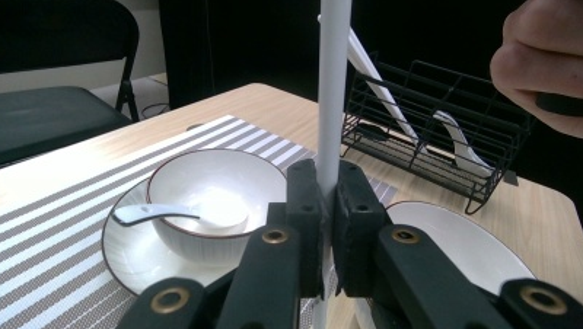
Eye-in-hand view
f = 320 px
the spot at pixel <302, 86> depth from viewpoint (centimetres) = 128.8
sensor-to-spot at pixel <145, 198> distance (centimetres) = 30.4
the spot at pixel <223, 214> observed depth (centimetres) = 28.0
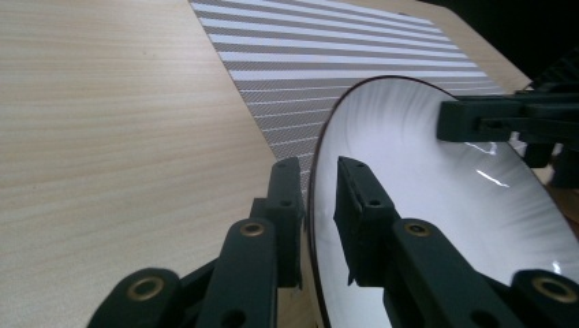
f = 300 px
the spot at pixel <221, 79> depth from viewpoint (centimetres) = 22.1
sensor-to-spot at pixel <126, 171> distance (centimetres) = 15.1
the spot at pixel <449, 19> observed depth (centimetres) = 61.3
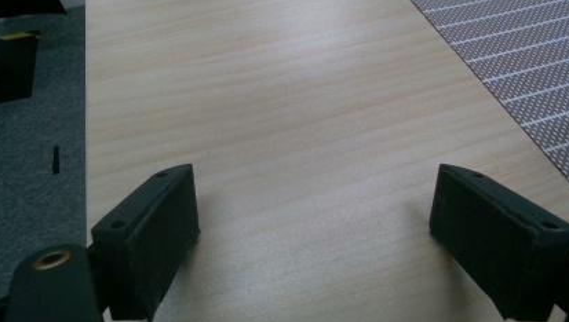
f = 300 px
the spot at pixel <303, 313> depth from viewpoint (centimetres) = 8.9
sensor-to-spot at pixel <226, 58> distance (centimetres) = 14.1
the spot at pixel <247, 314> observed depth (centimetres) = 8.8
